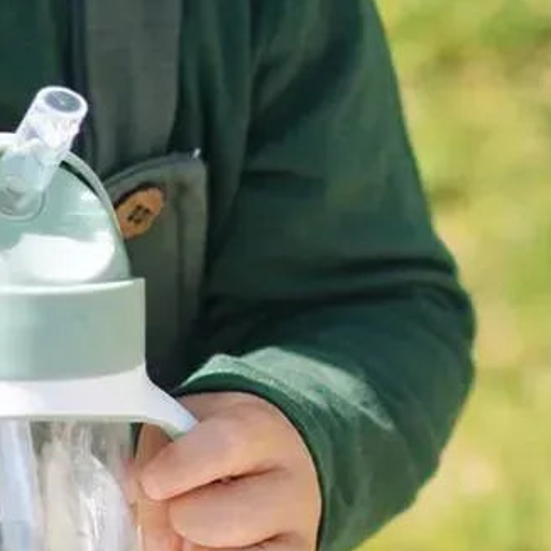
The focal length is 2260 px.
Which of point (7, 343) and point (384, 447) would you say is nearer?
point (7, 343)

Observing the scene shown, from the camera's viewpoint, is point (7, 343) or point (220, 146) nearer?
point (7, 343)

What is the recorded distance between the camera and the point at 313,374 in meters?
1.24

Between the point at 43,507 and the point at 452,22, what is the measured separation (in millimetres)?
2116

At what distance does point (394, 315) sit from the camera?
4.37 feet

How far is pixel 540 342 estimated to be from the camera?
2.62 metres

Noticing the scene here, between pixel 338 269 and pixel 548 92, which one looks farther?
pixel 548 92

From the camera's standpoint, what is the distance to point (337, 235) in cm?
132

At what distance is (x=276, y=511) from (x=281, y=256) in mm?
250

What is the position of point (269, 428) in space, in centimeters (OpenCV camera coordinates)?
(0, 8, 113)

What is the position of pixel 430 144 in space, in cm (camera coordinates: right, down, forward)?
(19, -16, 288)

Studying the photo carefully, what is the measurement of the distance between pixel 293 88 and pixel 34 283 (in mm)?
400

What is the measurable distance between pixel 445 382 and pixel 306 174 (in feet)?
0.50

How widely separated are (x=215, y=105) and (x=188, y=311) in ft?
0.41

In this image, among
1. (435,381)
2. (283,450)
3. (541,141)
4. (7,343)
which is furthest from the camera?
(541,141)

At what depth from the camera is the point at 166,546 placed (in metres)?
1.10

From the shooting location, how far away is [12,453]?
1033mm

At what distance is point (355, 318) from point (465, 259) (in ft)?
4.66

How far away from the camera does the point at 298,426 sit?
1166mm

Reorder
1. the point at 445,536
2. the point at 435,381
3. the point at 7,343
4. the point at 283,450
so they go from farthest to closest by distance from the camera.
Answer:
the point at 445,536 > the point at 435,381 > the point at 283,450 > the point at 7,343

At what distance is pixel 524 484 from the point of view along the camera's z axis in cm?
243

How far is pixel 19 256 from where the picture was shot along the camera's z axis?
37.2 inches

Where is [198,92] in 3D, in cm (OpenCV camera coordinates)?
(-4, -10, 126)
